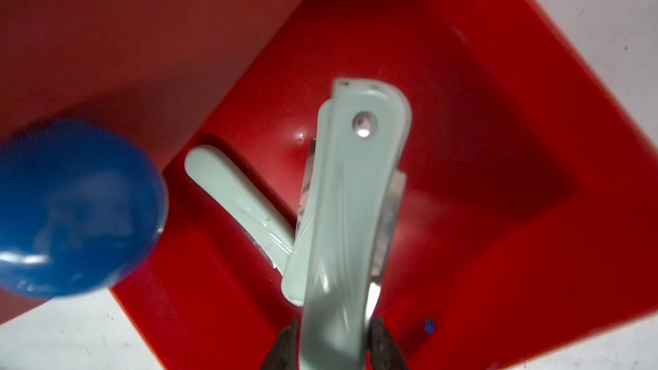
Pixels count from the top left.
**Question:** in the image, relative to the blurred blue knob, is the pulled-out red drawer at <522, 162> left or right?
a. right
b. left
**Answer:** a. right

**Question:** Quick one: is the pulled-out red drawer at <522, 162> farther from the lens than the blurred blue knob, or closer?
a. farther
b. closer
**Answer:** a. farther

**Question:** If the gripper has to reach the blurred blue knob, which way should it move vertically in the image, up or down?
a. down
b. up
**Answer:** b. up

